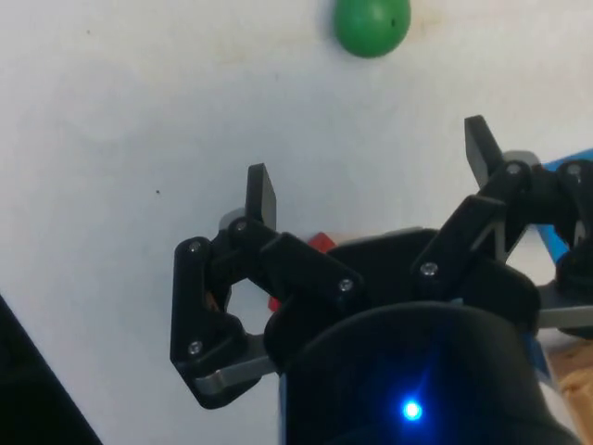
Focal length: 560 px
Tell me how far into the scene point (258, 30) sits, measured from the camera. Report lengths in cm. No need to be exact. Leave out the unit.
34
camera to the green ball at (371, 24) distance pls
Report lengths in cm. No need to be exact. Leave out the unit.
29
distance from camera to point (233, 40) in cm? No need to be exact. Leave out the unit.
34
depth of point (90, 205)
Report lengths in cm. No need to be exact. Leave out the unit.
42
